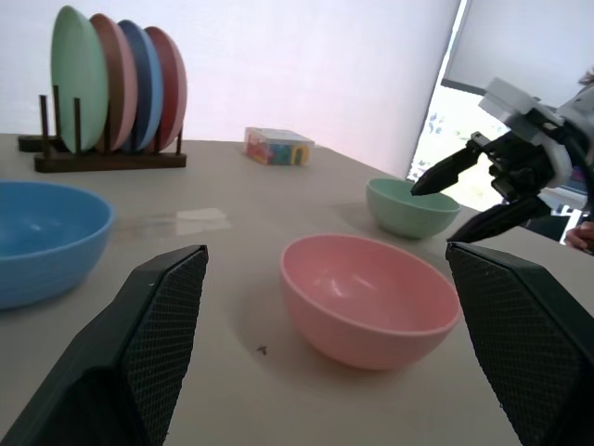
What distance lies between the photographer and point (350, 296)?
12.84 inches

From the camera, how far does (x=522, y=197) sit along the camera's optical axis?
326 mm

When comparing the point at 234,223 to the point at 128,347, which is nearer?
the point at 128,347

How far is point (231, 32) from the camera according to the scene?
950mm

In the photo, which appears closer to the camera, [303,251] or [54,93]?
[303,251]

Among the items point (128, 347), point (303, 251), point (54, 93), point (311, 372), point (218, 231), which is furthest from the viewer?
point (54, 93)

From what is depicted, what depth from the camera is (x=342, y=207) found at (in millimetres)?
559

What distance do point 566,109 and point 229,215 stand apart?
0.36 meters

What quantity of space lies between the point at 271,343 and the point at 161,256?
0.18m

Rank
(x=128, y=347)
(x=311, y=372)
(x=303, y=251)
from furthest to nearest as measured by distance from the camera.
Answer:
(x=303, y=251) → (x=311, y=372) → (x=128, y=347)

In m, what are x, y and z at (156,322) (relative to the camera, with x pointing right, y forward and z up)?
(-0.026, 0.068, -0.018)

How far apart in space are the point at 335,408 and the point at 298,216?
12.08 inches

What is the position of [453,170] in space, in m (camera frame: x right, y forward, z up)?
(0.168, 0.392, 0.058)

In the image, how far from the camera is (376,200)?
0.47m

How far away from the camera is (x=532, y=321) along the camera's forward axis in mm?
69

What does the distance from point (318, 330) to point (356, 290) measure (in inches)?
4.28

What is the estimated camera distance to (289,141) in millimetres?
726

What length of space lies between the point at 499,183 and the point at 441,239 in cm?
17.2

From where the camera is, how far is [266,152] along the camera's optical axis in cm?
71.0

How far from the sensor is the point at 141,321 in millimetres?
64

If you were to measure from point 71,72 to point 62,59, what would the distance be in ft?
0.11

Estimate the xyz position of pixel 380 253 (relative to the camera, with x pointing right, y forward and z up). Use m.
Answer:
(0.073, 0.323, -0.025)

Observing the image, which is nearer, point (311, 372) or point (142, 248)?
point (311, 372)
